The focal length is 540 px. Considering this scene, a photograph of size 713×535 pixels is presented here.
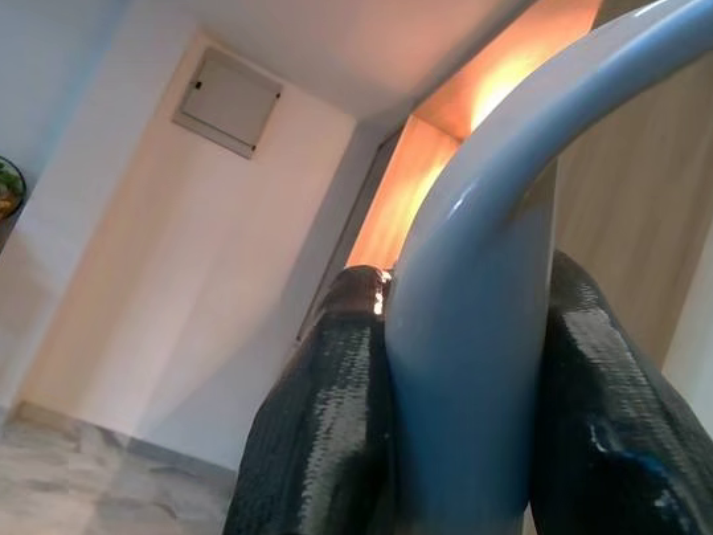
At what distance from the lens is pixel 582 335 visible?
0.068m

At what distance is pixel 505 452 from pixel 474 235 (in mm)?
29

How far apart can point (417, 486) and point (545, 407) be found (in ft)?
0.063

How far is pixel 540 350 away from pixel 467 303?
0.014 meters

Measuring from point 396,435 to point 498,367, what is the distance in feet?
0.051

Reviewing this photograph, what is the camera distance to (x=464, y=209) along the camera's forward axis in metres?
0.062

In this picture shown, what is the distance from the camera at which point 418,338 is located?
6.5cm

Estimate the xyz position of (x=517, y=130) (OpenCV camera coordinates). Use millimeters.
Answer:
(18, -16, 61)

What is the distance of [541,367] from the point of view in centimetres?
6.9

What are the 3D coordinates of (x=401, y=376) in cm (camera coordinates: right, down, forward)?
(0.6, 1.4, 6.7)

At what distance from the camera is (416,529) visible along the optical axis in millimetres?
70

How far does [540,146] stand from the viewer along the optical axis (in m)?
0.060

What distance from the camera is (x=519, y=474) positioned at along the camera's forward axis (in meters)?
0.070

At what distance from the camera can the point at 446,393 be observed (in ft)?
0.213

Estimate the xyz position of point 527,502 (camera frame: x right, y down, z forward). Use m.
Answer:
(0.023, 0.032, 0.073)

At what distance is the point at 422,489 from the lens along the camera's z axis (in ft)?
0.226
